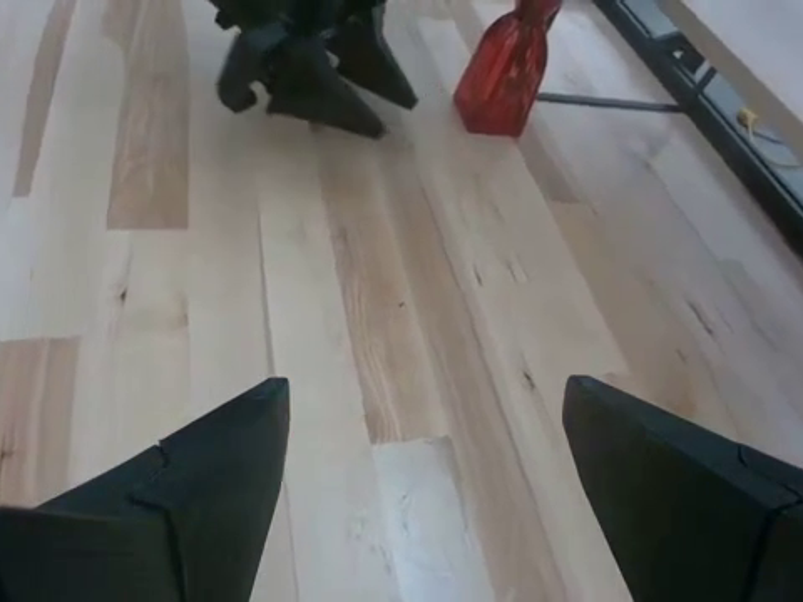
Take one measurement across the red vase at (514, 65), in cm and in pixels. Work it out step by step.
Physical size: about 5.7 cm
Opposite edges: (475, 52), (543, 75)
Apparent size = sqrt((543 - 475)^2 + (75 - 52)^2) = 72 px
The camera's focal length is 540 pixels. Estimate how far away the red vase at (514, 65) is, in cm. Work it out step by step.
Depth = focal length * physical size / apparent size = 540 * 5.7 / 72 = 42.8 cm
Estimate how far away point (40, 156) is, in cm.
33.7
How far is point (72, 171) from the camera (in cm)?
33.6
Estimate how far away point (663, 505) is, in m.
0.076
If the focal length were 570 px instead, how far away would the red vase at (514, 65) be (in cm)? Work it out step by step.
Depth = focal length * physical size / apparent size = 570 * 5.7 / 72 = 45.1 cm
